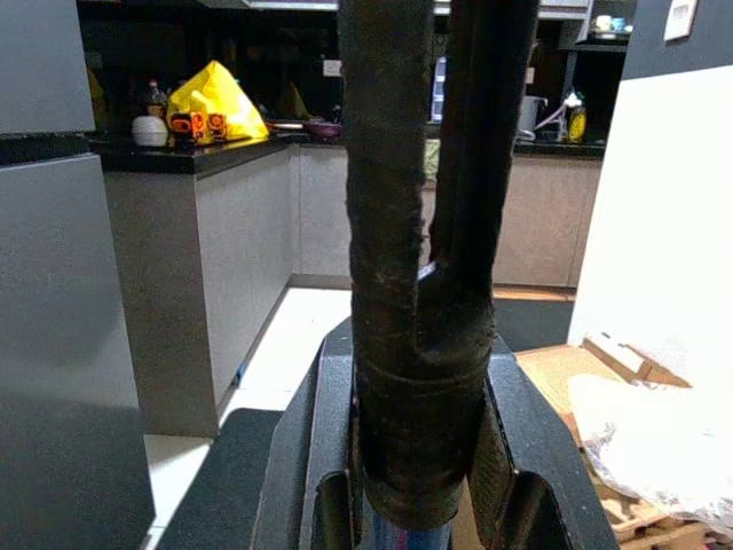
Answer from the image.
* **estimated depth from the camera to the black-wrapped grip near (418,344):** 6 cm
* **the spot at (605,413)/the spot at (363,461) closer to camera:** The spot at (363,461)
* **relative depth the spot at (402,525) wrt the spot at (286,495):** 2 cm
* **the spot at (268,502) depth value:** 6 cm
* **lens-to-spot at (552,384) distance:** 81 cm
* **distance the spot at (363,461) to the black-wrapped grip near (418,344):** 3 cm
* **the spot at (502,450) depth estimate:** 7 cm
